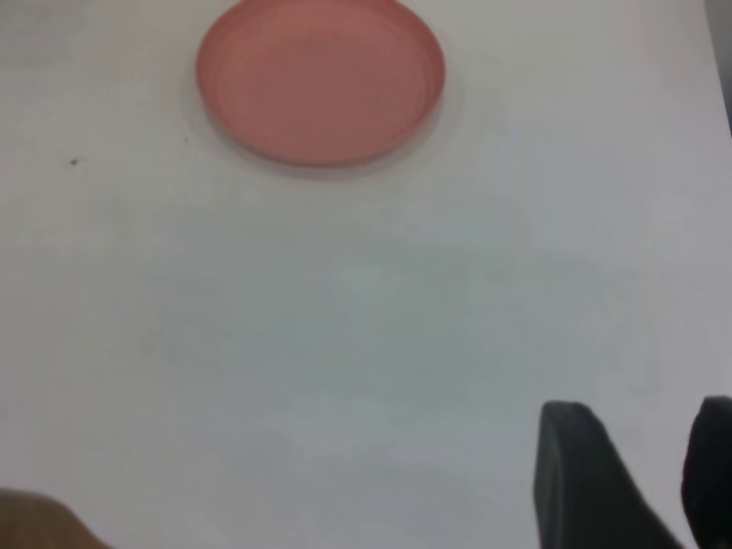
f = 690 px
Depth reading at the surface at (368, 68)? Reply in plain English. -> 23.3 inches from the camera.
Find a plate. Give the pixel, then the depth in inches. -> (320, 81), 22.9 inches
